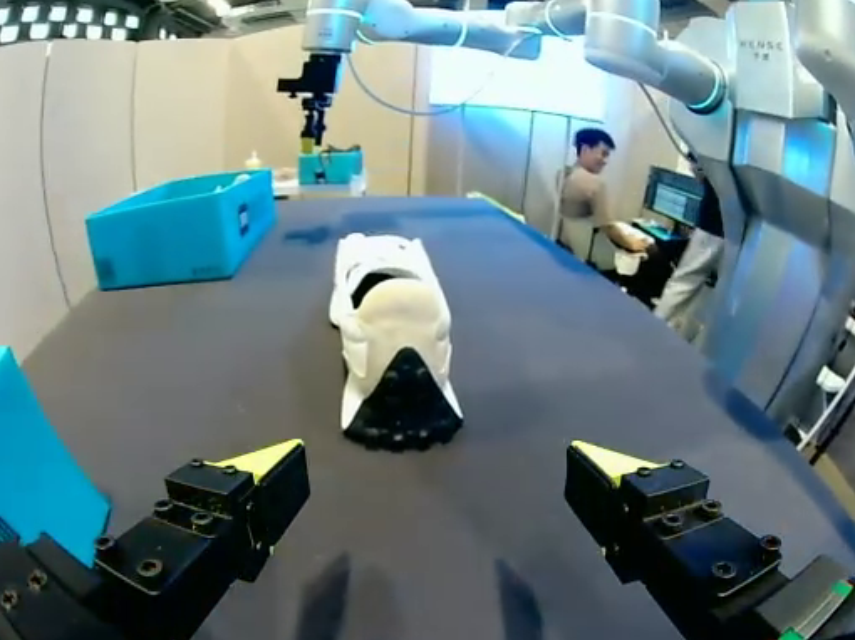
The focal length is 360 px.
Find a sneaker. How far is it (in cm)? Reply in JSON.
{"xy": [389, 324], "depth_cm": 21.9}
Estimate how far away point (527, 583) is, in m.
0.158
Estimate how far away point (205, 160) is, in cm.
212.5
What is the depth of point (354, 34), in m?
0.477
